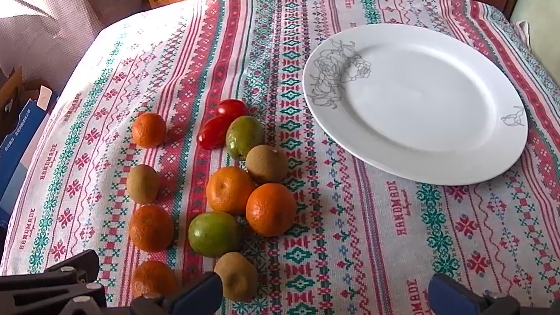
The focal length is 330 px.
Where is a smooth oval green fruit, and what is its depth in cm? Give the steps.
Location: (214, 231)
Endpoints: (214, 211), (214, 257)
Apparent span = 257 - 211 = 46 px
Physical span ≈ 2.7 cm
Distance = focal length * physical span / apparent span = 330 * 2.7 / 46 = 19.4 cm
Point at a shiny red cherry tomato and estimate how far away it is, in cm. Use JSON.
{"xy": [212, 134], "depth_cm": 23.3}
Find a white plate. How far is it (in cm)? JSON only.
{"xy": [409, 99], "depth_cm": 26.8}
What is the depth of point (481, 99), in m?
0.267
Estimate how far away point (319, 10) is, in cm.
33.2
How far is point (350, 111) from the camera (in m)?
0.253
